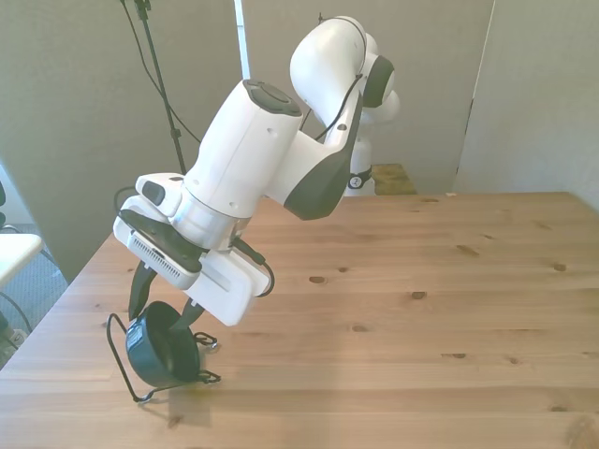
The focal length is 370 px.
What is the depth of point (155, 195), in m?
0.409
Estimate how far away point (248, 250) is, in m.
0.417
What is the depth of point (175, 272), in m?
0.436
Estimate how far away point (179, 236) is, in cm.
41.0
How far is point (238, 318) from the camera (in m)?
0.421
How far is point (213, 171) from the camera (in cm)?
36.9
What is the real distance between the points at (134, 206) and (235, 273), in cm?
14.8
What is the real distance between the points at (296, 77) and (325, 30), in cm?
8.6
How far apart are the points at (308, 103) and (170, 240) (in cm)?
32.5
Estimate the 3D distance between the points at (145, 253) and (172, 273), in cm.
4.3
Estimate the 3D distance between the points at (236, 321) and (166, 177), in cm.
18.9
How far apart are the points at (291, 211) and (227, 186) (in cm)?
12.2
